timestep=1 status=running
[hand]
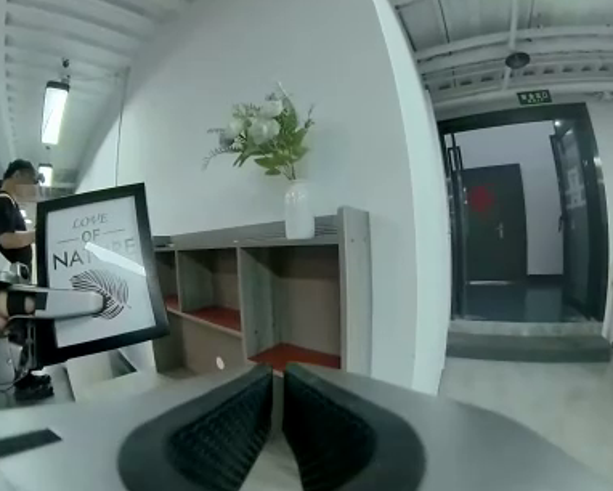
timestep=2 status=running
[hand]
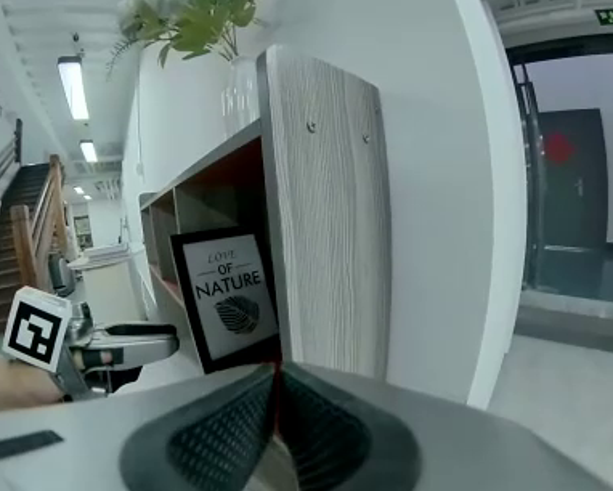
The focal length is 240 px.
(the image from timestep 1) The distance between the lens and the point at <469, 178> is 284.3 cm.
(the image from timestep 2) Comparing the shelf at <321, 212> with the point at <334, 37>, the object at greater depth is the point at <334, 37>.
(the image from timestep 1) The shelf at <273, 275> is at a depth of 62.2 cm.
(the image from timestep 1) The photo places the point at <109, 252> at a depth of 24.0 cm.
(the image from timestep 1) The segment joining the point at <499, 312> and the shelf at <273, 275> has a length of 336.0 cm.
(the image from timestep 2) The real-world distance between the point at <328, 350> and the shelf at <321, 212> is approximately 10.6 cm.
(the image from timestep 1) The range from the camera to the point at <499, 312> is 265.8 cm.
